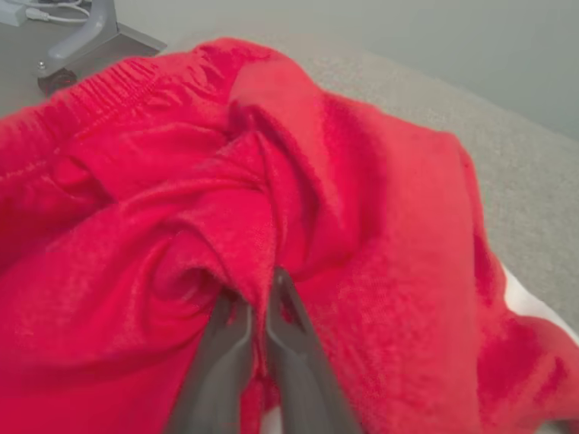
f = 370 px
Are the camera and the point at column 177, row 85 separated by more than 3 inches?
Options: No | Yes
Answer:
Yes
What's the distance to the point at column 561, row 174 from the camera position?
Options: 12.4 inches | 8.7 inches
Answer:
8.7 inches
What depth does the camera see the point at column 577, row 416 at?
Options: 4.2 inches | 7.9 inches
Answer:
4.2 inches
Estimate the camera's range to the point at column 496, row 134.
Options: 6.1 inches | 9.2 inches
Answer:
9.2 inches
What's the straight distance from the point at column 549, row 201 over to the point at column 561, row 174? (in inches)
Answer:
1.3 inches
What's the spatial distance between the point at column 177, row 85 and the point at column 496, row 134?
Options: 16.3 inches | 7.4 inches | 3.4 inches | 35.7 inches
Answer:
7.4 inches
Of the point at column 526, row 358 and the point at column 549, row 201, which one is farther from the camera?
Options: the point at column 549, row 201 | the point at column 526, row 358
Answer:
the point at column 549, row 201
